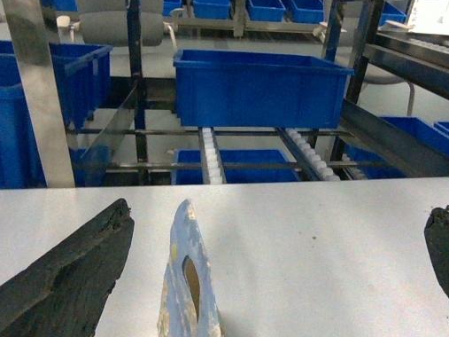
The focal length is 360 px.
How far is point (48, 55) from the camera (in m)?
0.401
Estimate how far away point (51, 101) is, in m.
0.427
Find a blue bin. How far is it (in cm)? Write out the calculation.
Pixel: (226, 89)
Opposite edges: (176, 87), (343, 90)
Span in the image = √((343 − 176)² + (90 − 87)²) = 167 px
Actual span ≈ 44.9 cm
Distance = focal length × actual span ÷ span in the image = 360 × 44.9 ÷ 167 = 96.8 cm
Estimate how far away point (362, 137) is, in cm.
98.3
